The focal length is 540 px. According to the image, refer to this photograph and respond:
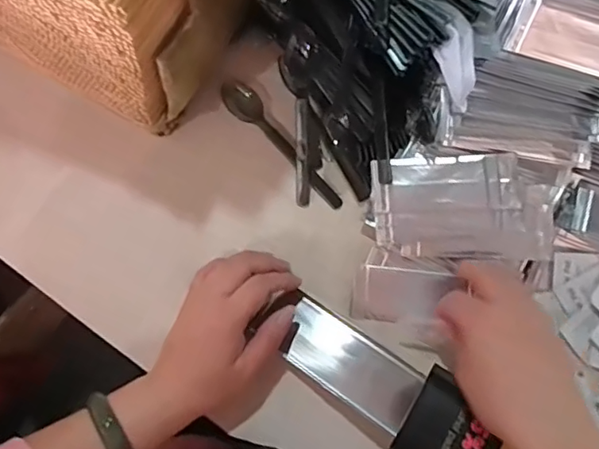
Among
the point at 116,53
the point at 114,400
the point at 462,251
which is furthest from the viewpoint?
the point at 462,251

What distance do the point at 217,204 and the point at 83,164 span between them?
137 millimetres

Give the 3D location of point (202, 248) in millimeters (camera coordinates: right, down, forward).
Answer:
(-93, 20, 519)

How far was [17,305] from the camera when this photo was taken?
0.79 metres

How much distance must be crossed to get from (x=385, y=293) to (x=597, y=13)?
0.968 ft

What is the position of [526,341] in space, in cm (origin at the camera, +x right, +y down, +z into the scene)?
(16.3, 8.1, 41.3)

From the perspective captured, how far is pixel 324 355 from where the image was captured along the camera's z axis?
23.50 inches

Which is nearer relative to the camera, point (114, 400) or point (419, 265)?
point (114, 400)

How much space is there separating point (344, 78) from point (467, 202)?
0.16 m

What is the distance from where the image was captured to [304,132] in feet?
1.65

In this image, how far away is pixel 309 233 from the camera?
519 millimetres

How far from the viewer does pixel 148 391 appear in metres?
0.44

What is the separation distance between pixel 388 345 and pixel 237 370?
141 mm

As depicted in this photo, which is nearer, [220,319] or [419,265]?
[220,319]

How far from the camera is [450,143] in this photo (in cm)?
46.5

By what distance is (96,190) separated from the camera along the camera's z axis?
518 millimetres

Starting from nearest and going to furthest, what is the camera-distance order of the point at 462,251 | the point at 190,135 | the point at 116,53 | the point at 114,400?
the point at 116,53 → the point at 114,400 → the point at 462,251 → the point at 190,135

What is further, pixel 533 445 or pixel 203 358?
pixel 203 358

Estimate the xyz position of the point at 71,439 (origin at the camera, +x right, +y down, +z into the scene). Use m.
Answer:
(-0.164, 0.150, 0.406)

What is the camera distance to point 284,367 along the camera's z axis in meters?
0.49

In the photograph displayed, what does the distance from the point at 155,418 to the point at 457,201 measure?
11.79 inches

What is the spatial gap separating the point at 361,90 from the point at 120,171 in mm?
247

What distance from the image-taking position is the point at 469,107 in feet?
1.47
